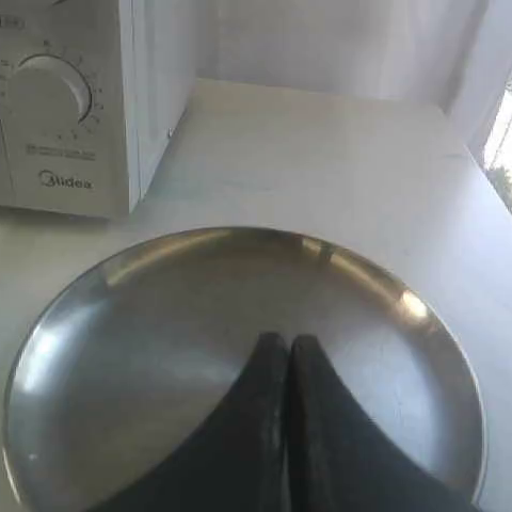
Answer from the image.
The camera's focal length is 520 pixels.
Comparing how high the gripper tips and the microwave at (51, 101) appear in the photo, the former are lower.
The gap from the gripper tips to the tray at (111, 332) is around 23 cm.
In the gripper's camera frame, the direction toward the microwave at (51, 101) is up.
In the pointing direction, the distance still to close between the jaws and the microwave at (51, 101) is 24 cm.
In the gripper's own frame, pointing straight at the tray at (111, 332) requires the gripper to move down.
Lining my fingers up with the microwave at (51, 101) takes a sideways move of 14 cm to the left.
